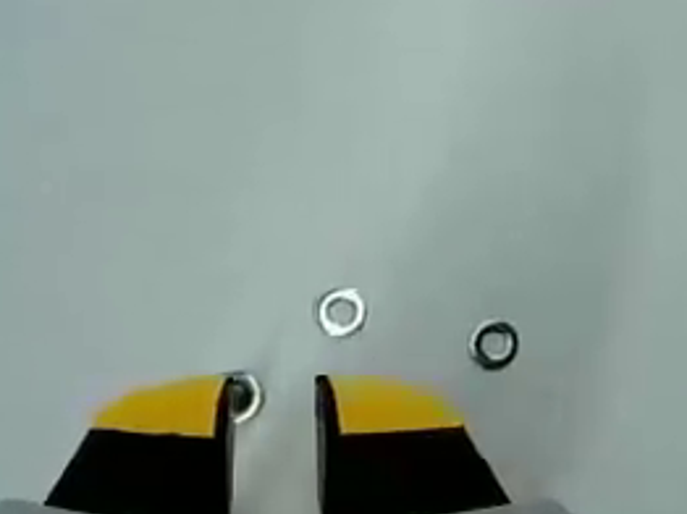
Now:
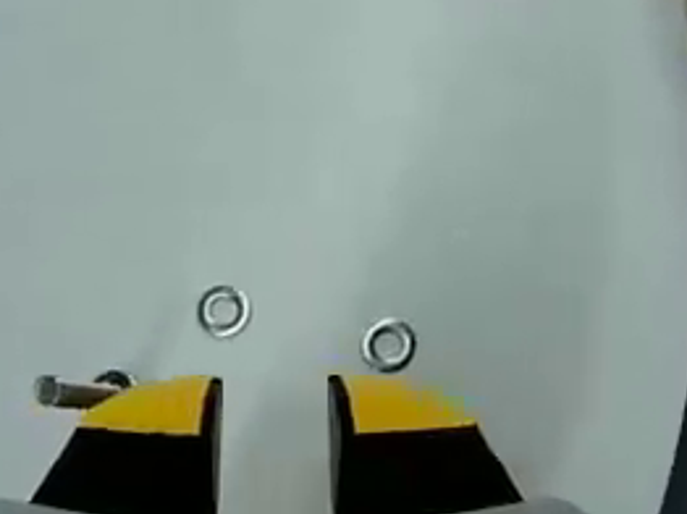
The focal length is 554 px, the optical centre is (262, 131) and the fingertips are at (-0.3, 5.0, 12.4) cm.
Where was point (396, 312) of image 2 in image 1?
[495, 313]
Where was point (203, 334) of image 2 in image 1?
[318, 336]
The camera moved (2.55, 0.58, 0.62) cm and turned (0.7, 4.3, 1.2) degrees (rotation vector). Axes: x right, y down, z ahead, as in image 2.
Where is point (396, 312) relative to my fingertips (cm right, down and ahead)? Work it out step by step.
Match in image 1: (495, 313)
Lens distortion: too large to triangulate
Estimated depth ~ 19.2 cm
Right of the camera ~ 4.9 cm
Down from the camera ~ 6.7 cm
From the fingertips = (right, down, depth) - fingertips = (4.9, 6.7, 19.2) - (-0.3, 5.0, 12.4) = (5.2, 1.7, 6.8) cm
Between the fingers? no
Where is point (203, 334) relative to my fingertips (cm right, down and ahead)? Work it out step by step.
Match in image 1: (318, 336)
Lens distortion: too large to triangulate
Estimated depth ~ 19.7 cm
Right of the camera ~ -2.2 cm
Down from the camera ~ 7.6 cm
From the fingertips = (right, down, depth) - fingertips = (-2.2, 7.6, 19.7) - (-0.3, 5.0, 12.4) = (-1.9, 2.6, 7.3) cm
Between the fingers? no
